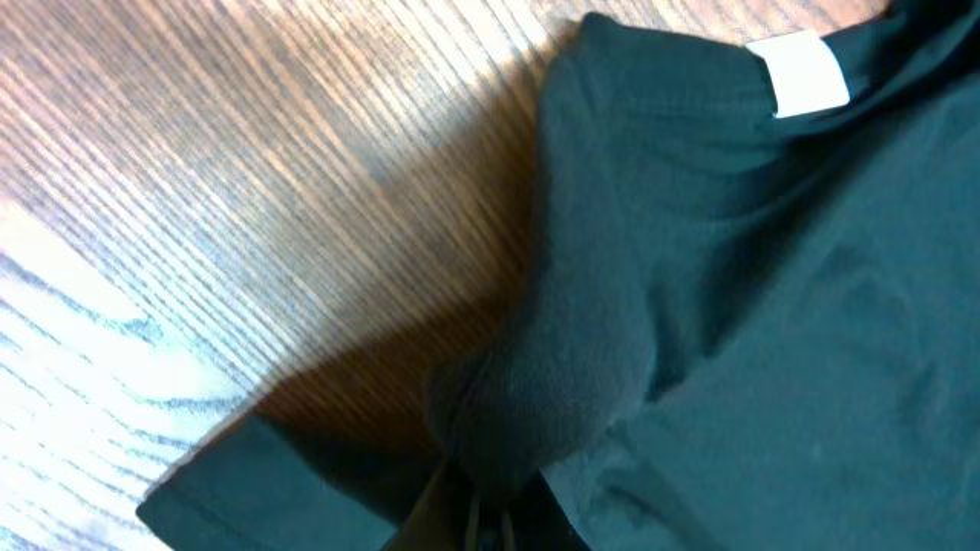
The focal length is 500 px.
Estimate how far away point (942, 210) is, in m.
0.221
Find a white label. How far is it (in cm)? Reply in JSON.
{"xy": [801, 61], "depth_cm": 19.3}
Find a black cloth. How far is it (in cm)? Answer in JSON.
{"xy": [723, 375], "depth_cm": 21.2}
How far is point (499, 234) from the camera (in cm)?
18.2
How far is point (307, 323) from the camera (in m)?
0.171
